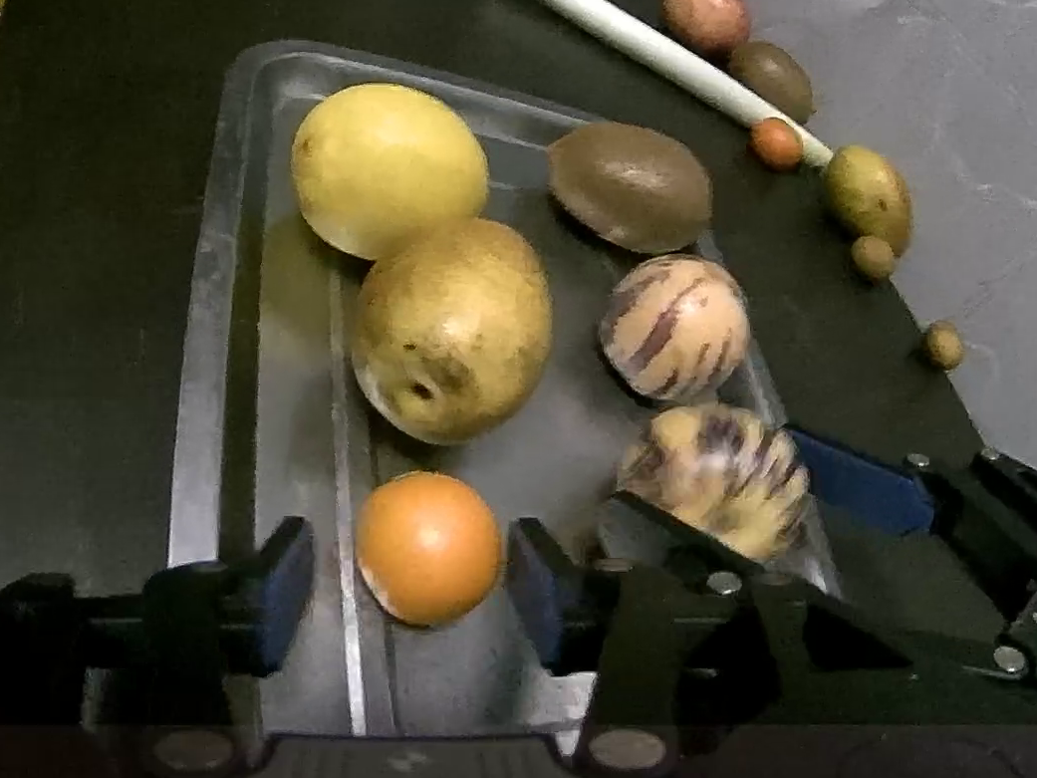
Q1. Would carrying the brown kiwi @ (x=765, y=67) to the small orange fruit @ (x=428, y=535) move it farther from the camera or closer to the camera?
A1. Closer.

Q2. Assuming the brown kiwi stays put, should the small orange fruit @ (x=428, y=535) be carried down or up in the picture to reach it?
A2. Up.

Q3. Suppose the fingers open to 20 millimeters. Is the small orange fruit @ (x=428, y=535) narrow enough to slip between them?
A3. Nope.

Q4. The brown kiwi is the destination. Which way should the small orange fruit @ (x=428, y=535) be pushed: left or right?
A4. Right.

